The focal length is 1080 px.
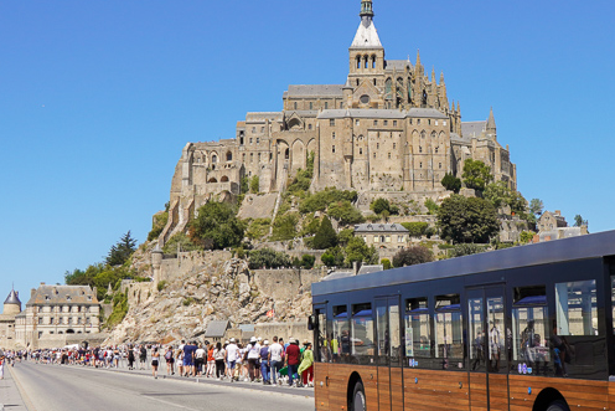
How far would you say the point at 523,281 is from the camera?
12.7 m

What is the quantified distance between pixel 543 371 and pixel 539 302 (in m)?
0.80

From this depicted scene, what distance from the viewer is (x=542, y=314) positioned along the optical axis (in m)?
12.3

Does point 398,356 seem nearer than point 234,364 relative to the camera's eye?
Yes

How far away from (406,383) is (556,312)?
5115mm

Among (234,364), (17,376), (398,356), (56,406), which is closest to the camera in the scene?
(398,356)

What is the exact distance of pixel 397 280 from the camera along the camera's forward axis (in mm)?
17082

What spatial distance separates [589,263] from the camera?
11.2 meters

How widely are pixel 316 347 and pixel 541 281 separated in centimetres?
986

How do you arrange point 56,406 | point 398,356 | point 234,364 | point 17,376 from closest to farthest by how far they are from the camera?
point 398,356 < point 56,406 < point 234,364 < point 17,376

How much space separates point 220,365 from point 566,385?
41587 millimetres

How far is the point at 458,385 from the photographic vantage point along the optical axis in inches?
575

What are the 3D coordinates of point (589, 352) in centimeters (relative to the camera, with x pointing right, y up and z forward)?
(301, -158, 1126)

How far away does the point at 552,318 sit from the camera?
12042 mm

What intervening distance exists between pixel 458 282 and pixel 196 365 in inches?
1708

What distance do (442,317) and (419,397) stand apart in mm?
1621

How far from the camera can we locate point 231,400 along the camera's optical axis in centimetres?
3167

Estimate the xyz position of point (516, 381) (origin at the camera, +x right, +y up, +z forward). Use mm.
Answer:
(2539, -2154, 12934)

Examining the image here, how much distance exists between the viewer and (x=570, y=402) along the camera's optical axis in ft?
38.4

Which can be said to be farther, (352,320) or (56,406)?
(56,406)

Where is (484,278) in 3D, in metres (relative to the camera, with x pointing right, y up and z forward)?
(2.29, -0.96, 13.85)

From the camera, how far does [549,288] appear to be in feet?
39.7

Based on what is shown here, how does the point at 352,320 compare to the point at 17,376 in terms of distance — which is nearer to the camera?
the point at 352,320
